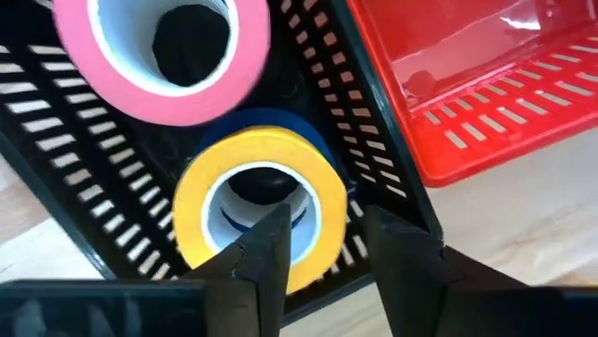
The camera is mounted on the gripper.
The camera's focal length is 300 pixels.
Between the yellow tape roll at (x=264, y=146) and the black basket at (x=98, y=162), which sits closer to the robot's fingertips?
yellow tape roll
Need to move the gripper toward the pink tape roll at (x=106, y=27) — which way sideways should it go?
left
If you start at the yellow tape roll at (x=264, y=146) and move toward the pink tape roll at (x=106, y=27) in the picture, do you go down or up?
up
